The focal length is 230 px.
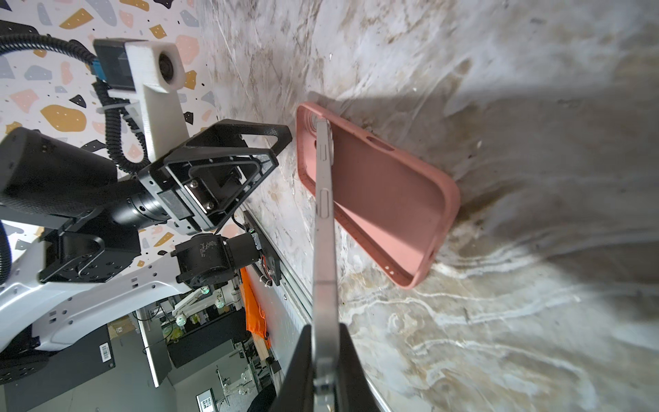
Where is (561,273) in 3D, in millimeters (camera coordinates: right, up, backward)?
(86, -24, -84)

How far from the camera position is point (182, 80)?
0.642ft

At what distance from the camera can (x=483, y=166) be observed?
9.7cm

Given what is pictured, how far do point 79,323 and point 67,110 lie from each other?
0.433 metres

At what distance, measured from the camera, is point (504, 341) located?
0.353 feet

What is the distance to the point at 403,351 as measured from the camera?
17.6cm

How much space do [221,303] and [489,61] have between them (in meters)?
1.524

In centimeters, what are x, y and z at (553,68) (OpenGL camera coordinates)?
(7.2, 4.0, -7.3)

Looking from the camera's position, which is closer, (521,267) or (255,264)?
(521,267)

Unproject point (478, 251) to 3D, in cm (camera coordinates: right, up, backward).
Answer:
(7.1, -2.1, -10.7)

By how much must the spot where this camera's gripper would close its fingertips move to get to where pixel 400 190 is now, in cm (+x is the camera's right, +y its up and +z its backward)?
(4.2, 5.7, -3.2)

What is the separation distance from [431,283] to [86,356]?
109.2 cm

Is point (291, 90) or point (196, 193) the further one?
point (291, 90)

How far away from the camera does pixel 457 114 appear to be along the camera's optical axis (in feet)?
0.330

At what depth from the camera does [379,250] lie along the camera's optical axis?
0.150 meters

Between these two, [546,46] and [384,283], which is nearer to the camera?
[546,46]

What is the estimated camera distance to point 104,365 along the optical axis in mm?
742

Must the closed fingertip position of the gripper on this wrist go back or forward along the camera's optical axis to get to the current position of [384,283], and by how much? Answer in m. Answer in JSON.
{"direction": "forward", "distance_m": 0.079}

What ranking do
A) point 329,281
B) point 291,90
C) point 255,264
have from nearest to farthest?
point 329,281, point 291,90, point 255,264

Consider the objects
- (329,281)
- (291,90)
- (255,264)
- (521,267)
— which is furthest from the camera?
(255,264)

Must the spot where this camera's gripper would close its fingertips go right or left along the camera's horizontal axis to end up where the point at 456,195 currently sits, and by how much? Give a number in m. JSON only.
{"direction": "right", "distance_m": 0.061}

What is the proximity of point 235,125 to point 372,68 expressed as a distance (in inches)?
6.03

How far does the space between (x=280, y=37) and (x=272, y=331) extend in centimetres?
69.5

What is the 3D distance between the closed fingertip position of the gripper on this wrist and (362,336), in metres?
0.152

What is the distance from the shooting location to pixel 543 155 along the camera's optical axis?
0.262ft

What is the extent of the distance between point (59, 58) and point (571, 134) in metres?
0.775

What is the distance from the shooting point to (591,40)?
0.066m
